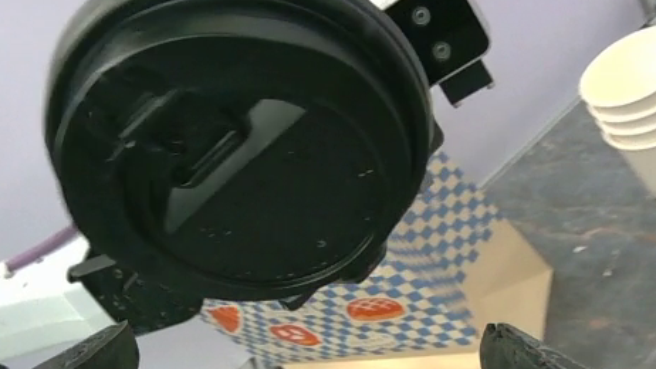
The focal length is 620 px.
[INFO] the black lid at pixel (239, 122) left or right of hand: Left.
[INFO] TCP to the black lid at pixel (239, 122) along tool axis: 1.0 inches.
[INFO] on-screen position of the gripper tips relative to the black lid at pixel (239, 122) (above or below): Below.
